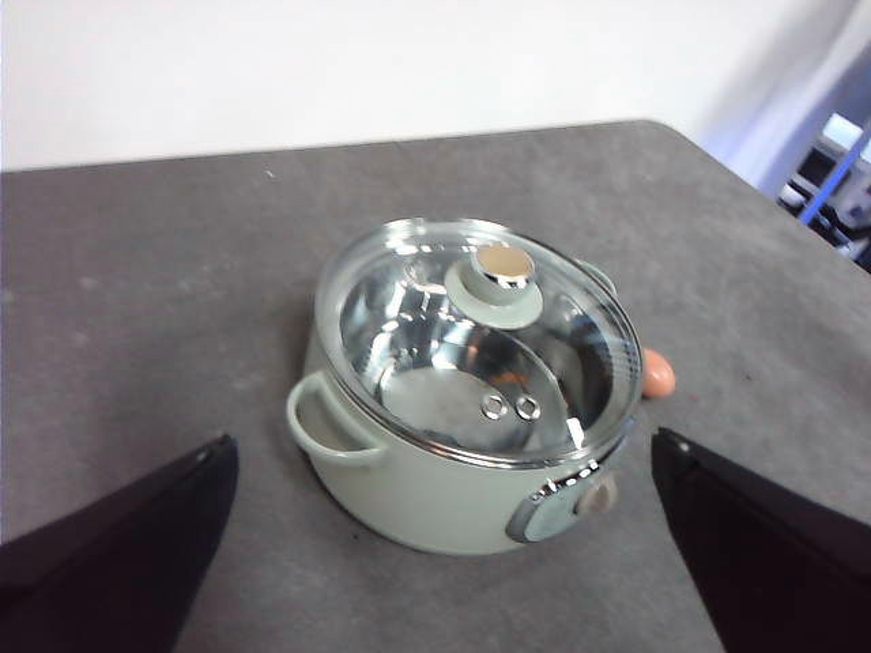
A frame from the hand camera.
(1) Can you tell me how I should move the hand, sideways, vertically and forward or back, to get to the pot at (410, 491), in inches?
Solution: 0.9 to the left, then 6.3 down, then 8.2 forward
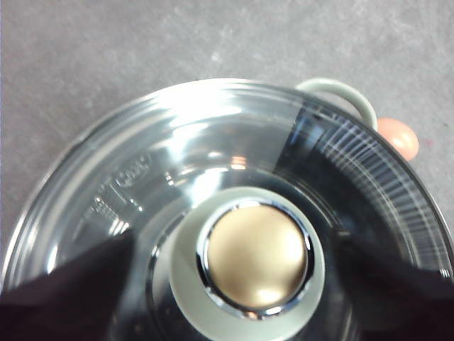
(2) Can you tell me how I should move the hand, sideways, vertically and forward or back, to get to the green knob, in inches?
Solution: 0.8 to the left, then 0.8 down, then 0.1 forward
